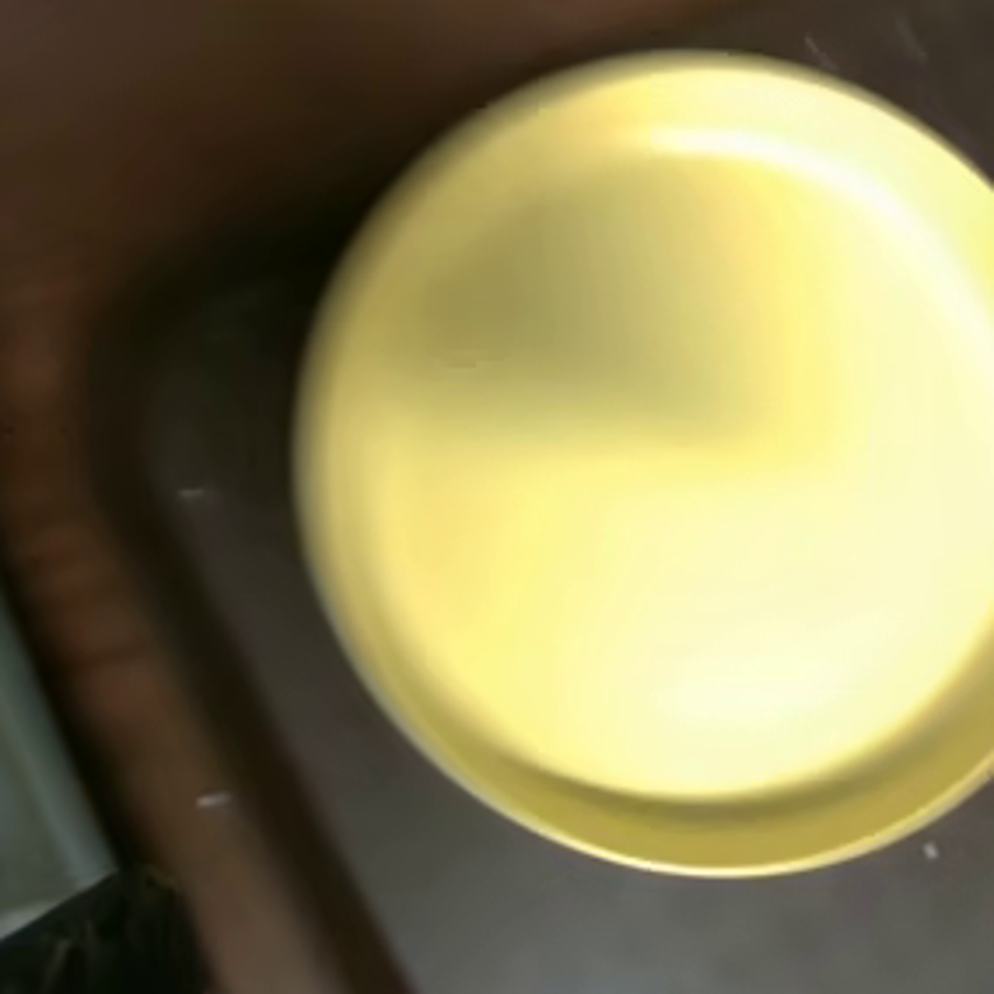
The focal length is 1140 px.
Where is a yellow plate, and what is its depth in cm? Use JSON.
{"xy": [708, 498], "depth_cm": 27.3}
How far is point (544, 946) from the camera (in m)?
0.259
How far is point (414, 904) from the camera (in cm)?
25.6
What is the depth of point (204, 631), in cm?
25.4
